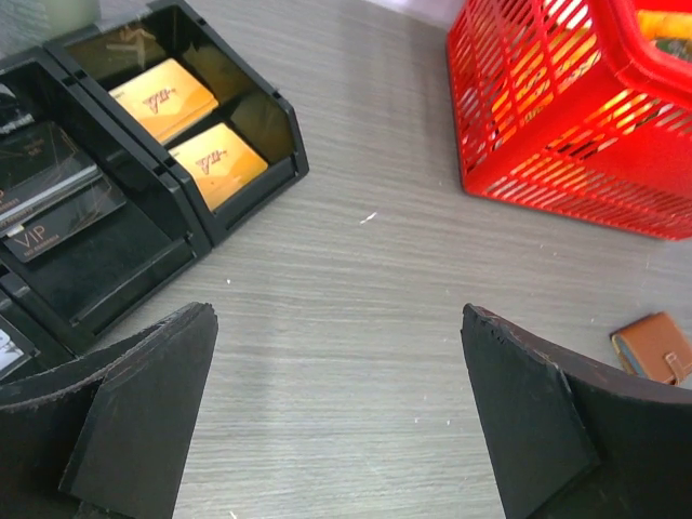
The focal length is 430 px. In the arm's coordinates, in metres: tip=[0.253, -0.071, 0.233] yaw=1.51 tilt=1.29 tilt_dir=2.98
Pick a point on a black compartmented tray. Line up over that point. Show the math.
Black compartmented tray: at (104, 54)
Going straight down, the gripper lands at: (242, 384)
Error right in the picture ≈ -0.139 m
Error up in the picture ≈ 0.237 m
Picture right, in the arm's axes = (cos(yaw), sin(yaw)) = (cos(1.51), sin(1.51)) = (0.061, 0.998)
Picture up, in the arm's axes = (-sin(yaw), cos(yaw)) = (-0.998, 0.061)
Move = error right * picture right + error up * picture up = -0.139 * (0.061, 0.998) + 0.237 * (-0.998, 0.061) = (-0.245, -0.124) m
Goal = tip + move = (0.253, -0.071) + (-0.245, -0.124) = (0.008, -0.195) m
Length of the move = sqrt((-0.245)^2 + (-0.124)^2) = 0.275 m
Lined up before the move (within 0.02 m)? 0.275 >= 0.02, so no
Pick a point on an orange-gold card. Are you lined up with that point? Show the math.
Orange-gold card: at (164, 97)
Going straight down, the gripper lands at: (242, 384)
Error right in the picture ≈ -0.095 m
Error up in the picture ≈ 0.237 m
Picture right, in the arm's axes = (cos(yaw), sin(yaw)) = (cos(1.51), sin(1.51)) = (0.061, 0.998)
Picture up, in the arm's axes = (-sin(yaw), cos(yaw)) = (-0.998, 0.061)
Move = error right * picture right + error up * picture up = -0.095 * (0.061, 0.998) + 0.237 * (-0.998, 0.061) = (-0.242, -0.080) m
Goal = tip + move = (0.253, -0.071) + (-0.242, -0.080) = (0.011, -0.151) m
Length of the move = sqrt((-0.242)^2 + (-0.080)^2) = 0.255 m
Lined up (within 0.02 m)? 0.255 >= 0.02, so no
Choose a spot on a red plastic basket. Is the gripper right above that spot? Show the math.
Red plastic basket: at (573, 110)
Going straight down, the gripper lands at: (242, 384)
Error right in the picture ≈ 0.222 m
Error up in the picture ≈ 0.206 m
Picture right, in the arm's axes = (cos(yaw), sin(yaw)) = (cos(1.51), sin(1.51)) = (0.061, 0.998)
Picture up, in the arm's axes = (-sin(yaw), cos(yaw)) = (-0.998, 0.061)
Move = error right * picture right + error up * picture up = 0.222 * (0.061, 0.998) + 0.206 * (-0.998, 0.061) = (-0.192, 0.234) m
Goal = tip + move = (0.253, -0.071) + (-0.192, 0.234) = (0.061, 0.163) m
Length of the move = sqrt((-0.192)^2 + 0.234^2) = 0.303 m
Lined up (within 0.02 m)? 0.303 >= 0.02, so no
